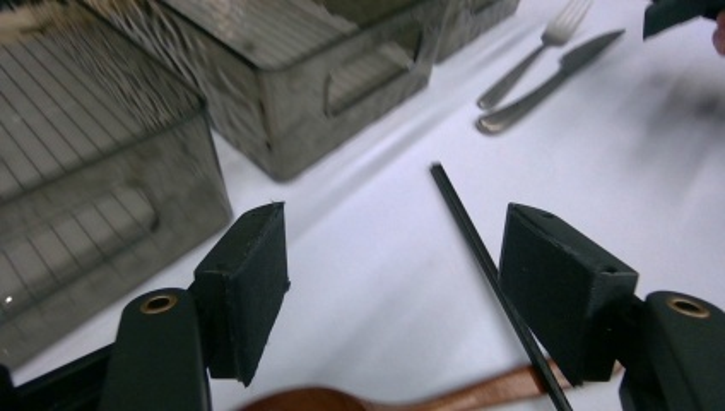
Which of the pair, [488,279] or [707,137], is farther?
[707,137]

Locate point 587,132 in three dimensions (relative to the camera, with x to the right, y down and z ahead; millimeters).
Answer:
(167, -53, 271)

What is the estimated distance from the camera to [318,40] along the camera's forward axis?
0.31 meters

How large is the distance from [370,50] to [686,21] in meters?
0.24

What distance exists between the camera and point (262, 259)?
82 mm

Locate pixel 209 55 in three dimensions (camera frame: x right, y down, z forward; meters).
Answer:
(-0.074, -0.073, 0.180)

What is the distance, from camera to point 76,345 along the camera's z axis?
160mm

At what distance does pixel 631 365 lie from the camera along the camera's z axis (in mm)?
65

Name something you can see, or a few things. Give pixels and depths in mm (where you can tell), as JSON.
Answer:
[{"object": "spoon", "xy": [342, 401]}, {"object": "chopstick", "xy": [479, 249], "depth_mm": 201}]

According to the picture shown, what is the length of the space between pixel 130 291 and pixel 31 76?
19.3 cm

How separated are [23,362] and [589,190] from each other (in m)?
0.31

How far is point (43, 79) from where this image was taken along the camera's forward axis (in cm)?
25.4

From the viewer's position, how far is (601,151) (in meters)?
0.26

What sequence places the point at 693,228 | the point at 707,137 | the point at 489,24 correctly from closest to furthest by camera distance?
1. the point at 693,228
2. the point at 707,137
3. the point at 489,24

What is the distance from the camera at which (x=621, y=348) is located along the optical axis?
0.225 ft

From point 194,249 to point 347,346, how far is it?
9.3cm

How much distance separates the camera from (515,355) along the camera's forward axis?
17.2 centimetres

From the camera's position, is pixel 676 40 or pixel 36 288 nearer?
pixel 36 288
